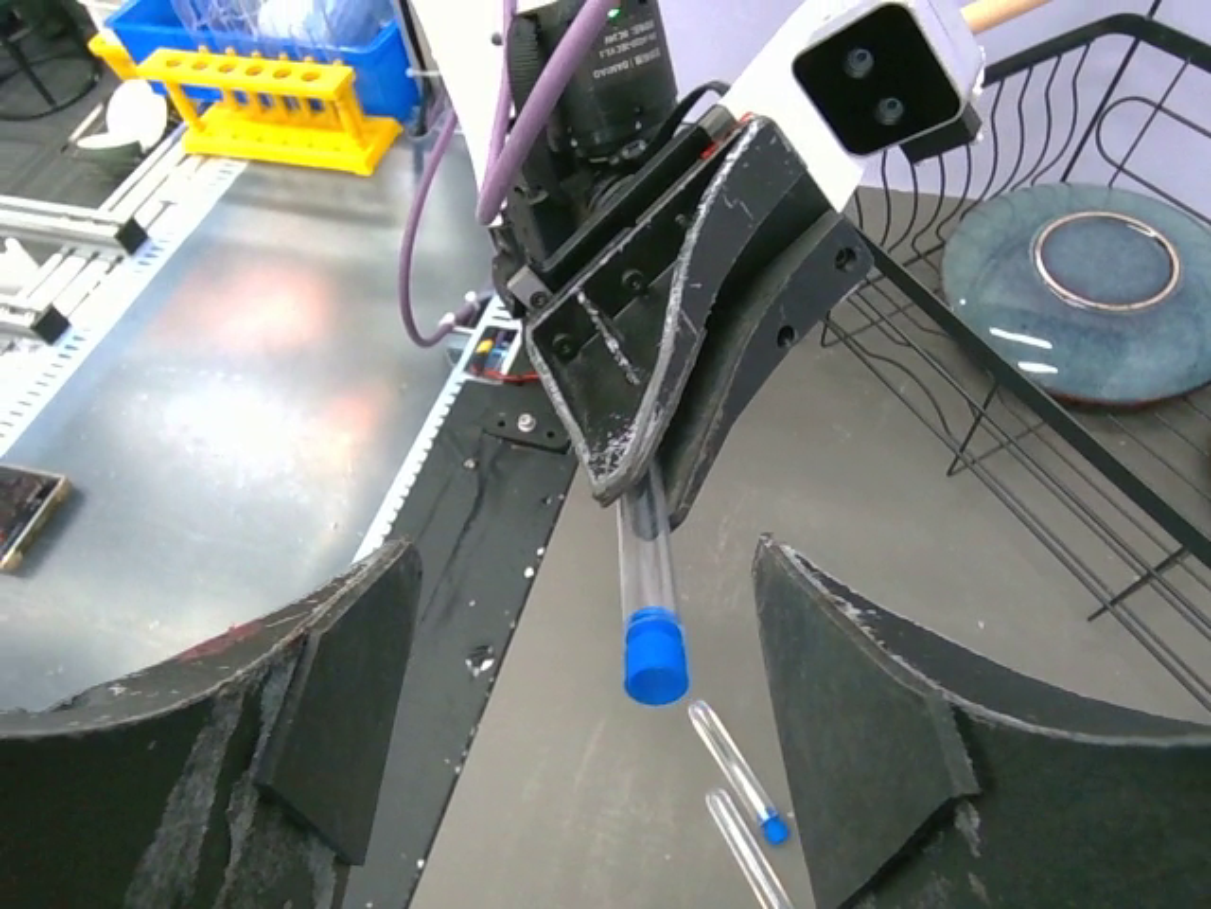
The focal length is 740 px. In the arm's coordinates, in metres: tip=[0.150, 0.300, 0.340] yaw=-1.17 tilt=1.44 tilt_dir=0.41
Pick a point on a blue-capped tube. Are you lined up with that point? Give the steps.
Blue-capped tube: at (653, 639)
Where the gripper would land if lowered vertically: (632, 802)
Offset right in the picture ~ 0.012 m
Offset up in the picture ~ -0.015 m (as if seen from straight overhead; perspective puts the point's pixel above the landing spot)
Picture right, in the arm's axes = (cos(yaw), sin(yaw)) = (cos(-1.17), sin(-1.17)) = (0.390, -0.921)
Picture up, in the arm's axes = (-sin(yaw), cos(yaw)) = (0.921, 0.390)
Move = offset right * picture right + offset up * picture up = 0.012 * (0.390, -0.921) + (-0.015) * (0.921, 0.390) = (-0.009, -0.017) m
New position = tip + move = (0.150, 0.300) + (-0.009, -0.017) = (0.141, 0.283) m
Length of the move = sqrt((-0.009)**2 + (-0.017)**2) = 0.019 m
Lined up (within 0.02 m)? 0.019 < 0.02, so yes
